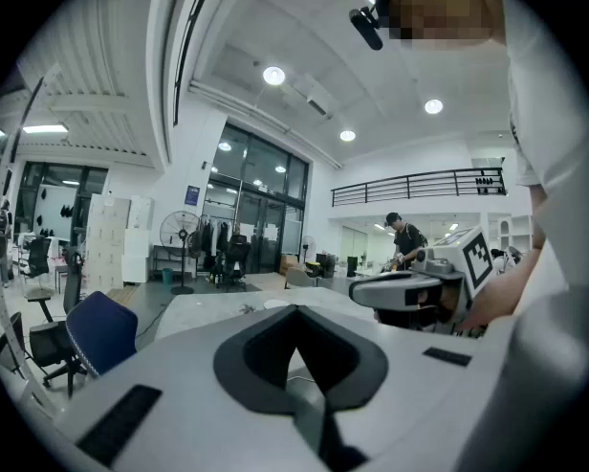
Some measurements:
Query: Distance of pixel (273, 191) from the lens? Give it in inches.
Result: 177.8
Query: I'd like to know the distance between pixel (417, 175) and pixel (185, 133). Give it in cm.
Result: 648.0
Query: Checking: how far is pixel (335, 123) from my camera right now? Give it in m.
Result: 4.032
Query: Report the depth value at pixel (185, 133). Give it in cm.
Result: 256.1
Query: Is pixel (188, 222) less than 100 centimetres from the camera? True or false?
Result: False
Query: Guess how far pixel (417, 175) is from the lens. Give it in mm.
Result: 3431
